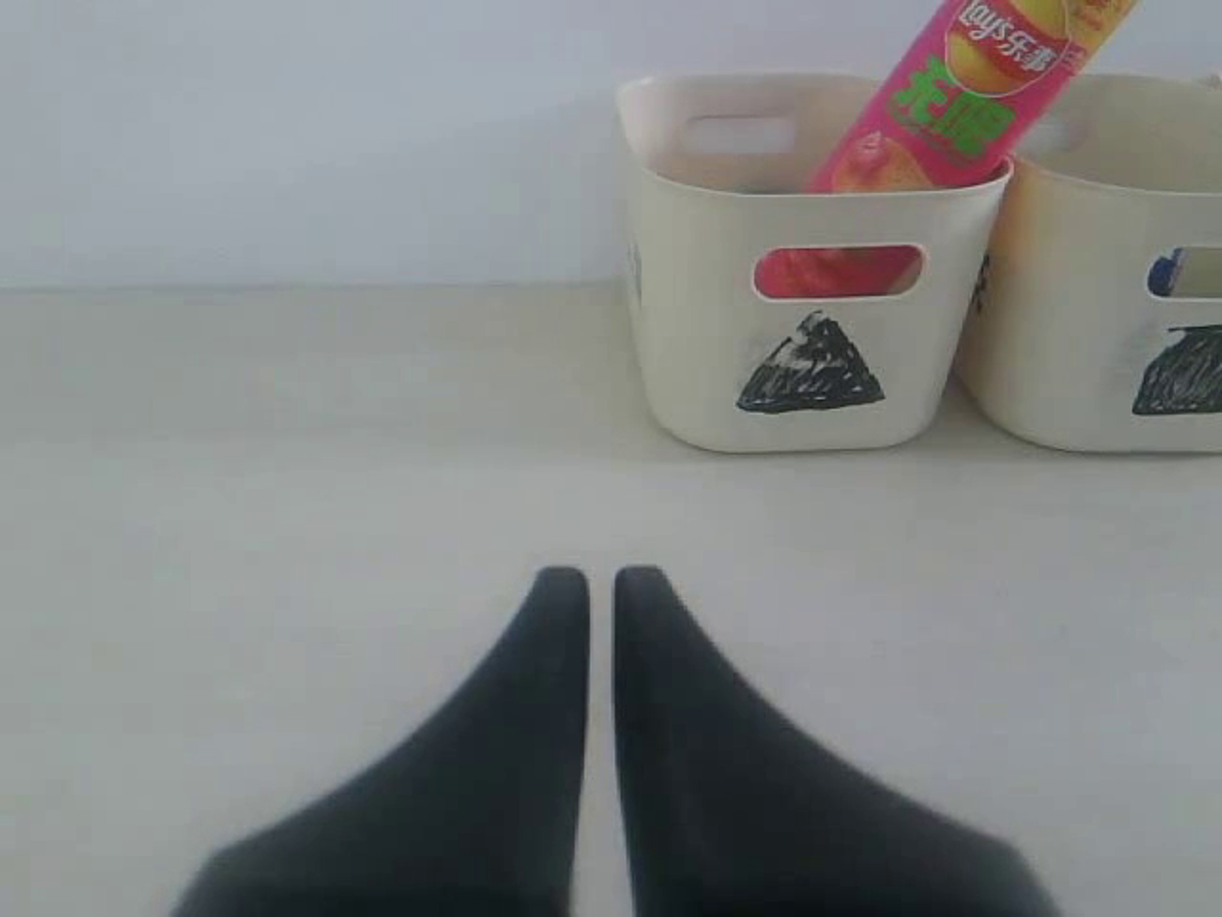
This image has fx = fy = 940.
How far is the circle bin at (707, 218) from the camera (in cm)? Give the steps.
Real span ≈ 16.7 cm
Edges: (632, 267), (981, 255)
Span in the image = sqrt((981 - 632)^2 + (267 - 255)^2) = 349 px
Depth = focal length * real span / span in the image = 940 * 16.7 / 349 = 45.0 cm
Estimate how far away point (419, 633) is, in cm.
38.1
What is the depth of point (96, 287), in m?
0.664
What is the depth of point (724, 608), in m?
0.394
